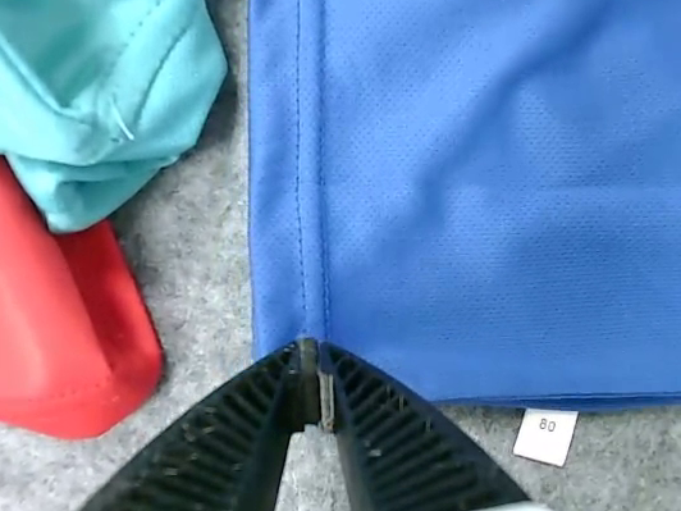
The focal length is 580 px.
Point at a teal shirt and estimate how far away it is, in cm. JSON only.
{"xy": [73, 76], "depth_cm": 12.2}
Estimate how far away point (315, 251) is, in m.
0.14
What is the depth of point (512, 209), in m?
0.14
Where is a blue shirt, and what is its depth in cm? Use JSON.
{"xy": [522, 179], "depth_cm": 14.6}
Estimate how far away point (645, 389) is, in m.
0.14
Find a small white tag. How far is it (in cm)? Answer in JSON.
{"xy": [547, 434], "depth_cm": 15.2}
